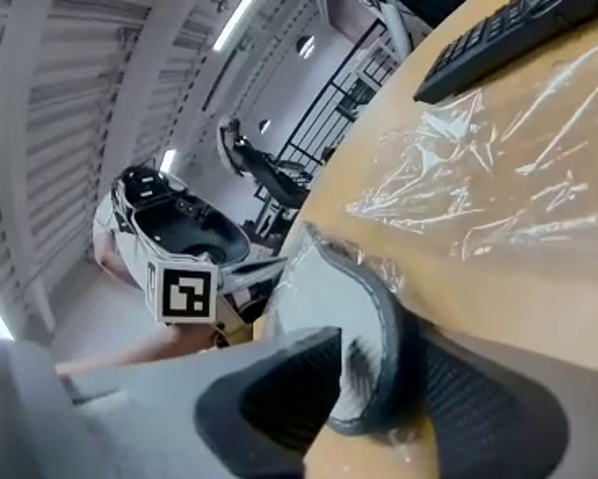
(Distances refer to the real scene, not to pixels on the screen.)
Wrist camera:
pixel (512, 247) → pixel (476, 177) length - 5.5 centimeters
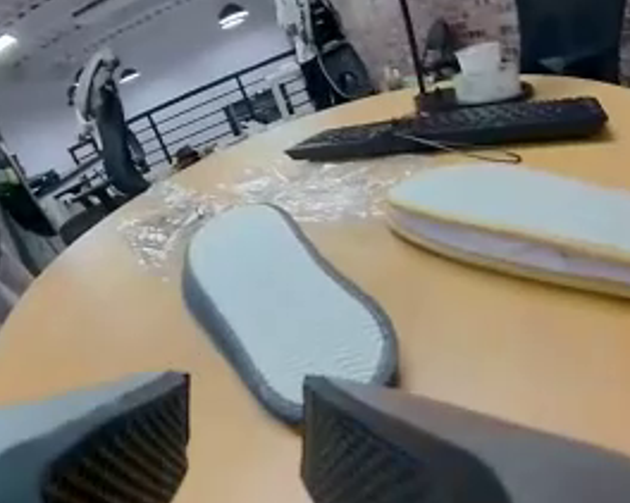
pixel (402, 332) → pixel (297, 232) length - 12.0 centimeters
